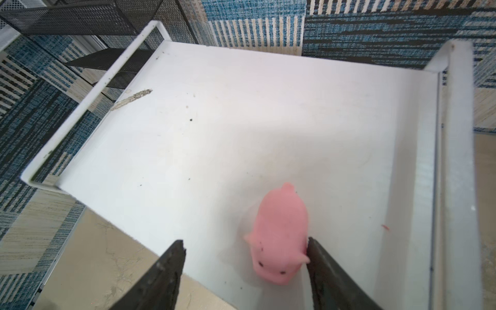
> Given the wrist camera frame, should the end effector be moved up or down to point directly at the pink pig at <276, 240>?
up
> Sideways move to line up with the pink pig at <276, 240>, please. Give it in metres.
right 0.017 m
